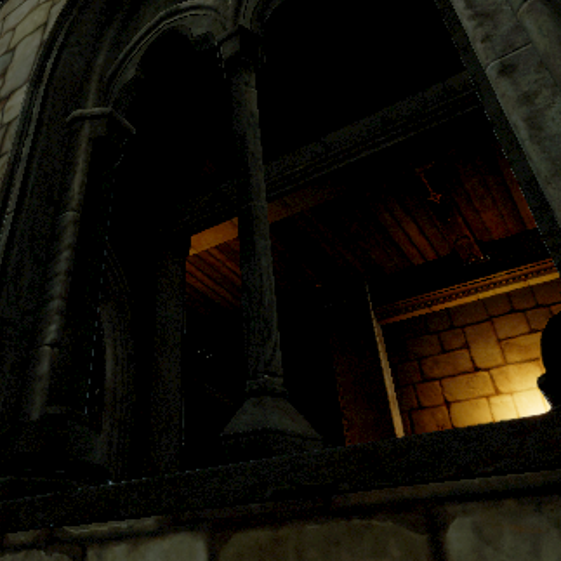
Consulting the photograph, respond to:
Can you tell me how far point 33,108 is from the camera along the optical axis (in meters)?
3.16

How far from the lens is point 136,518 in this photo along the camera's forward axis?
5.11ft

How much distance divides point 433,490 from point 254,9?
2545 millimetres

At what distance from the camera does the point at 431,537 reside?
1218mm

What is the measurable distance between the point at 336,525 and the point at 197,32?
9.08ft

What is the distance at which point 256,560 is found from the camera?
1.36 meters

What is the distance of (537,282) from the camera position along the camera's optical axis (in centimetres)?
856

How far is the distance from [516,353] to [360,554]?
25.1ft

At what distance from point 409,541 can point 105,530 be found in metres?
0.85

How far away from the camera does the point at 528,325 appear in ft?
27.6

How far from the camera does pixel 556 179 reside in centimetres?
159

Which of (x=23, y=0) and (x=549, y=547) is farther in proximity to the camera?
(x=23, y=0)

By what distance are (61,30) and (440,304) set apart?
6940 mm

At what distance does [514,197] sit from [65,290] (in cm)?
686

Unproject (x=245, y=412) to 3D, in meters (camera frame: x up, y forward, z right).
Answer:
(-0.41, 1.82, -0.13)

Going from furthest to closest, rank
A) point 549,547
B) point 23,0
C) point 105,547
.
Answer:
point 23,0 → point 105,547 → point 549,547

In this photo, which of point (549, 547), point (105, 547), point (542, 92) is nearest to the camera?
point (549, 547)

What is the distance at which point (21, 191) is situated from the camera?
9.17ft

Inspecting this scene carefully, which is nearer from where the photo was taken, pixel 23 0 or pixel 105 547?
pixel 105 547

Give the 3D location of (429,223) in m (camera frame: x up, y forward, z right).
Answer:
(0.86, 8.30, 2.00)

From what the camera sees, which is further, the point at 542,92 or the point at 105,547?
the point at 542,92

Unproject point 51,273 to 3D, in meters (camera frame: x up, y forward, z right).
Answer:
(0.04, 2.59, -1.13)

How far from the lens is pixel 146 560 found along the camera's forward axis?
1.50 m
